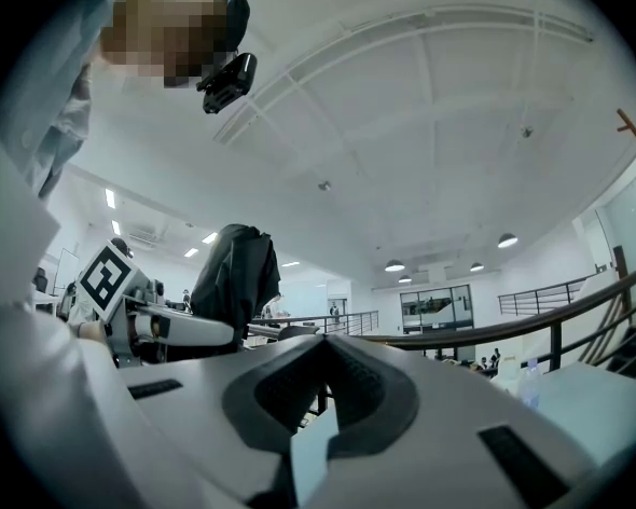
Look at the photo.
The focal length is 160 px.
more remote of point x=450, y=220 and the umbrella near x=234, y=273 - point x=450, y=220
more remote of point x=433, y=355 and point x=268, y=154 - point x=433, y=355
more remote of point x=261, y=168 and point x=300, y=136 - point x=261, y=168
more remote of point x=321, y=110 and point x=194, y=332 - point x=321, y=110
